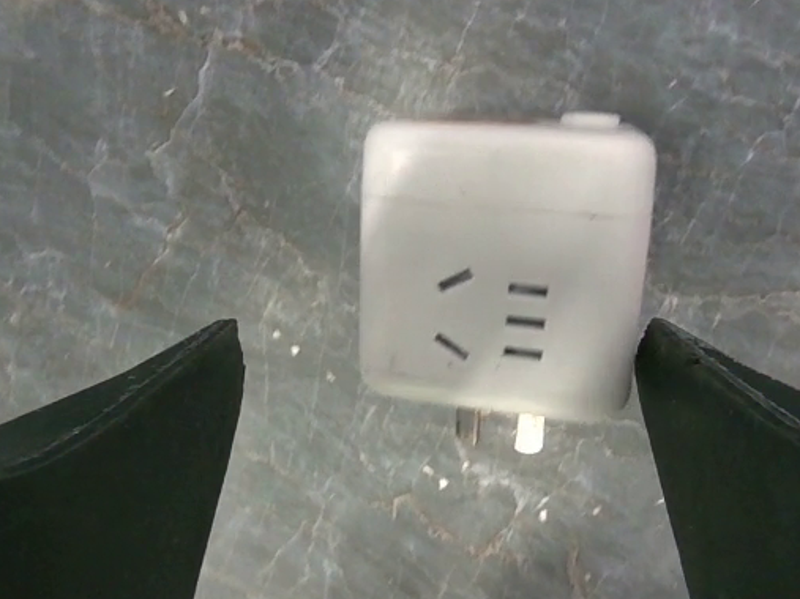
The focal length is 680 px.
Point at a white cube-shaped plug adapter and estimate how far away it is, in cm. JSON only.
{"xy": [507, 207], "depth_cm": 12.8}
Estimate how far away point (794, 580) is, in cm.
8.3
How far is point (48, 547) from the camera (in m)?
0.076
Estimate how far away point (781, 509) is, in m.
0.086
